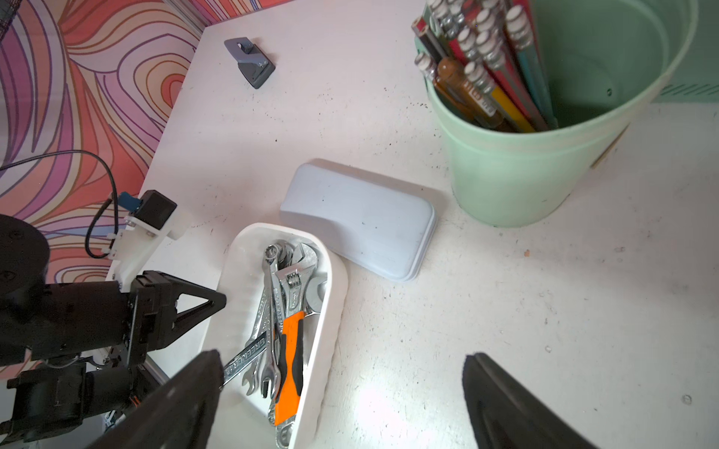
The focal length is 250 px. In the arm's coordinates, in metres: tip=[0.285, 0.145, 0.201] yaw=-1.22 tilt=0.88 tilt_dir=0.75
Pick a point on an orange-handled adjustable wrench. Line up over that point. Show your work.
Orange-handled adjustable wrench: pixel (289, 350)
Where the gripper would land: (431, 335)
Error right in the image ≈ -0.154 m
Error up in the image ≈ -0.018 m
Image right, in the arm's axes = (cos(yaw), sin(yaw)) = (cos(-1.22), sin(-1.22)) = (0.344, -0.939)
Image up, in the arm's axes = (-sin(yaw), cos(yaw)) = (0.939, 0.344)
Move = error right * image right + error up * image up = -0.154 * (0.344, -0.939) + (-0.018) * (0.939, 0.344) = (-0.070, 0.138) m
Target = tip + move = (0.285, 0.145) + (-0.070, 0.138) = (0.215, 0.283) m
Length of the move = sqrt((-0.070)^2 + 0.138^2) = 0.155 m
Lined up already (within 0.02 m)? 0.155 >= 0.02, so no
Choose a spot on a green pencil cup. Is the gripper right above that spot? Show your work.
Green pencil cup: pixel (525, 167)
Where the gripper would land: (431, 335)
Error right in the image ≈ 0.080 m
Error up in the image ≈ 0.093 m
Image right, in the arm's axes = (cos(yaw), sin(yaw)) = (cos(-1.22), sin(-1.22)) = (0.344, -0.939)
Image up, in the arm's axes = (-sin(yaw), cos(yaw)) = (0.939, 0.344)
Move = error right * image right + error up * image up = 0.080 * (0.344, -0.939) + 0.093 * (0.939, 0.344) = (0.115, -0.043) m
Target = tip + move = (0.285, 0.145) + (0.115, -0.043) = (0.400, 0.102) m
Length of the move = sqrt(0.115^2 + (-0.043)^2) = 0.123 m
Lined up (within 0.02 m)? 0.123 >= 0.02, so no
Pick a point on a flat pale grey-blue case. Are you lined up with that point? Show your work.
Flat pale grey-blue case: pixel (361, 222)
Where the gripper would land: (431, 335)
Error right in the image ≈ -0.066 m
Error up in the image ≈ 0.117 m
Image right, in the arm's axes = (cos(yaw), sin(yaw)) = (cos(-1.22), sin(-1.22)) = (0.344, -0.939)
Image up, in the arm's axes = (-sin(yaw), cos(yaw)) = (0.939, 0.344)
Move = error right * image right + error up * image up = -0.066 * (0.344, -0.939) + 0.117 * (0.939, 0.344) = (0.087, 0.102) m
Target = tip + move = (0.285, 0.145) + (0.087, 0.102) = (0.372, 0.247) m
Length of the move = sqrt(0.087^2 + 0.102^2) = 0.134 m
Lined up (within 0.02 m)? 0.134 >= 0.02, so no
